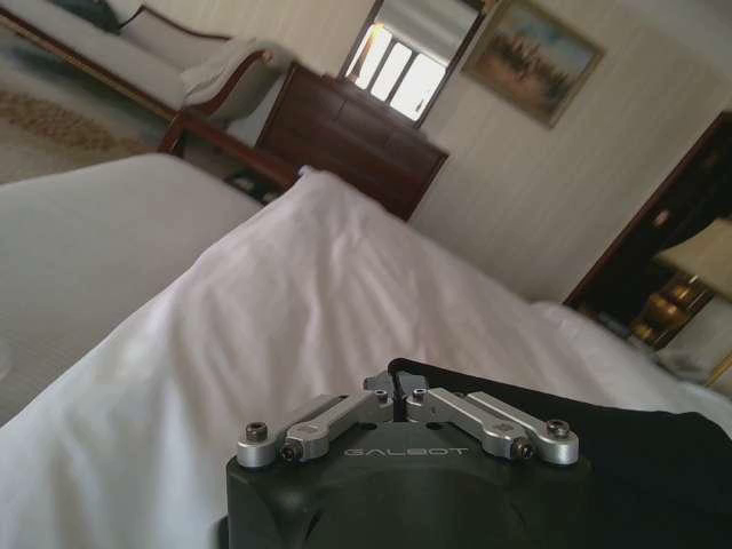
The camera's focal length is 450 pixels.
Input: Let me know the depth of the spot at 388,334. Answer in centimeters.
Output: 78.5
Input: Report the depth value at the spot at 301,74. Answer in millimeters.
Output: 2779
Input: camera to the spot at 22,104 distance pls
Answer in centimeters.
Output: 221.6
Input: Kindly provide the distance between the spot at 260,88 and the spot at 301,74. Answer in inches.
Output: 10.7
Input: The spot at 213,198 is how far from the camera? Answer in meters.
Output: 1.358
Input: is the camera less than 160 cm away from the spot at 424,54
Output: No.
